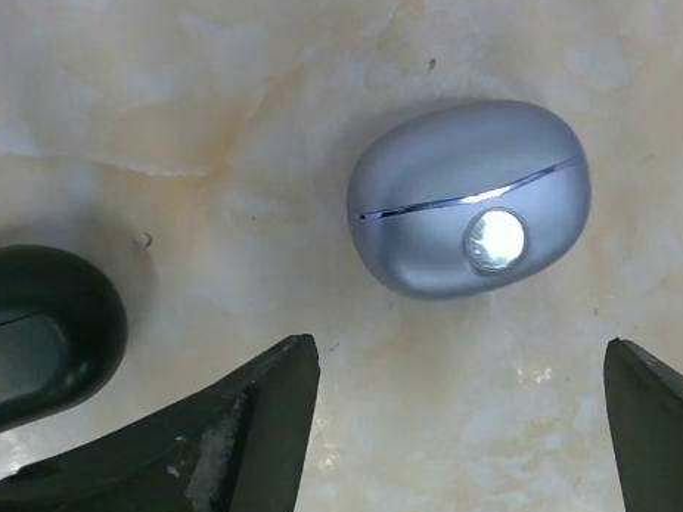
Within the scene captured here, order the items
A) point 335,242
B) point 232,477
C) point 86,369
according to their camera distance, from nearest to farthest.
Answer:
point 232,477 → point 86,369 → point 335,242

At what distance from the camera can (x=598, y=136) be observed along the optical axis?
0.588 feet

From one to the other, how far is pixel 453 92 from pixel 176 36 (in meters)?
0.07

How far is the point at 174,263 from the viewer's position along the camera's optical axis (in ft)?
0.57

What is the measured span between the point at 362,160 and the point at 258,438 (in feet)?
0.24

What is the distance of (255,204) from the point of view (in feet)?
0.56

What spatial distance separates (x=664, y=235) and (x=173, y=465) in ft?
0.54

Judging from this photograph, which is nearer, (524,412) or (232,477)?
(232,477)

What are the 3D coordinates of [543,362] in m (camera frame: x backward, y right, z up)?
(-0.193, 0.063, -0.033)

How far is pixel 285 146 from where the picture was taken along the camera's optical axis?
0.17m

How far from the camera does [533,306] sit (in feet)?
0.62

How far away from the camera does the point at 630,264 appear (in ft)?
0.62

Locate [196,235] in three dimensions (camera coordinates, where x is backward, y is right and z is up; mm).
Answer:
(-172, -36, 5)

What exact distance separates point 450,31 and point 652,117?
0.07 metres

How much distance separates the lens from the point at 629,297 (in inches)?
7.55

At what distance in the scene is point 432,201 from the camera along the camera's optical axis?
5.93 inches

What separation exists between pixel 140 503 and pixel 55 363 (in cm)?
8.9

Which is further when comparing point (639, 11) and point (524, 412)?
point (524, 412)

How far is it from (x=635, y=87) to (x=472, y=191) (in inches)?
2.77

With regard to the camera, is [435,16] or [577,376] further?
[577,376]

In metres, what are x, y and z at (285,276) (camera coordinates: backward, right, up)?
(-0.177, -0.014, -0.006)

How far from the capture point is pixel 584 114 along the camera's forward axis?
0.582 ft

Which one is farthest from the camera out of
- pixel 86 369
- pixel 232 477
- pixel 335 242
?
pixel 335 242
